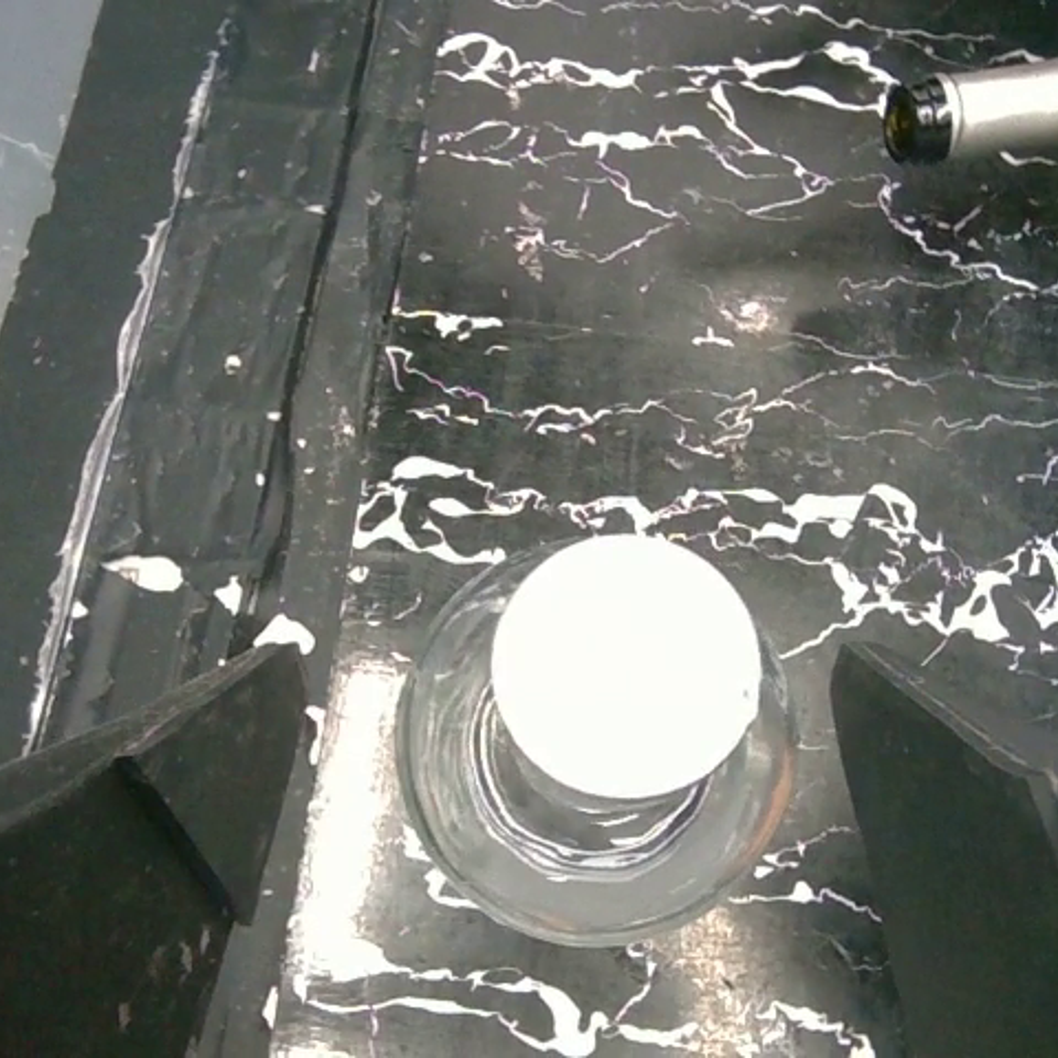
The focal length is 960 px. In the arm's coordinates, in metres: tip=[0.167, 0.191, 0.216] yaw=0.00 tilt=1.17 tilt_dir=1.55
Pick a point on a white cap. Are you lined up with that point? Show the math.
White cap: pixel (627, 640)
Spot straight below the gripper: (567, 661)
Gap right in the picture ≈ 0.006 m
Gap up in the picture ≈ -0.003 m
Picture right, in the arm's axes = (cos(yaw), sin(yaw)) = (cos(0.00), sin(0.00)) = (1.000, 0.000)
Picture up, in the arm's axes = (-sin(yaw), cos(yaw)) = (0.000, 1.000)
Move = gap right × picture right + gap up × picture up = 0.006 × (1.000, 0.000) + (-0.003) × (0.000, 1.000) = (0.006, -0.003) m
Goal = tip + move = (0.167, 0.191) + (0.006, -0.003) = (0.173, 0.188) m
Distance to move = √(0.006² + (-0.003)²) = 0.007 m
Lined up (within 0.02 m)? 0.007 < 0.02, so yes
